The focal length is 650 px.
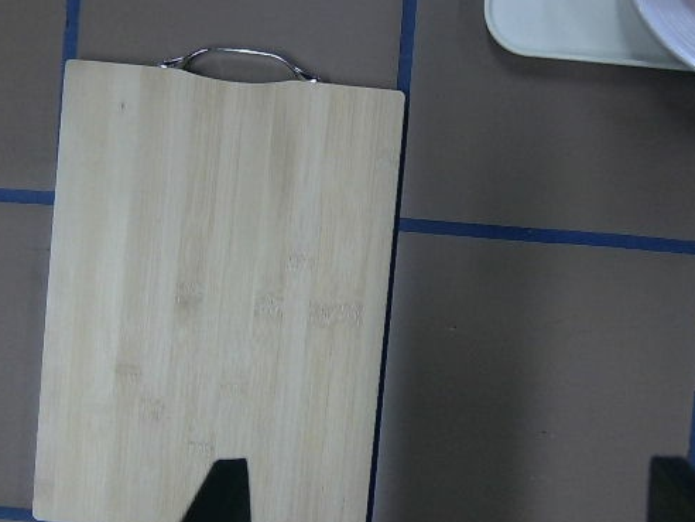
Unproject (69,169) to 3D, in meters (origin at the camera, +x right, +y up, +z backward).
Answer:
(-0.198, 0.066, -0.482)

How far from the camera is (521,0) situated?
1.487ft

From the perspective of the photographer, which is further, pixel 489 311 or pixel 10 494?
pixel 10 494

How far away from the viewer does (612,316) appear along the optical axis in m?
0.473

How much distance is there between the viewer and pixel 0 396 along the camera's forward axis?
504 mm

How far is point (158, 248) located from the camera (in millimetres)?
482

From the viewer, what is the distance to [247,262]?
479mm

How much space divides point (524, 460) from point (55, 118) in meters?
0.425

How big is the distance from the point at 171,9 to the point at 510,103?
25.3 cm

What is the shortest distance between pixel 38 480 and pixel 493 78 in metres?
0.444

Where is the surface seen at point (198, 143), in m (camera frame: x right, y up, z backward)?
(-0.106, 0.084, -0.475)

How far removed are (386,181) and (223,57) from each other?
0.147 meters

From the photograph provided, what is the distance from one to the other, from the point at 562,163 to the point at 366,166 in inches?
5.65

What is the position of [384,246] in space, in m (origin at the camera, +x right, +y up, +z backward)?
(0.027, 0.010, -0.473)

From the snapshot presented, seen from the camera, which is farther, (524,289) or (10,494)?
(10,494)

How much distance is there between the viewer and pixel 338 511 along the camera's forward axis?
49.2cm

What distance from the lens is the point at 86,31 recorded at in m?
0.476

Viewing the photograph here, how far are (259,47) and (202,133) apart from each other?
0.243 feet

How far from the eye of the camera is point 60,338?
493 mm

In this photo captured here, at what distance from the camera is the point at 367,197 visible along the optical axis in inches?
18.53
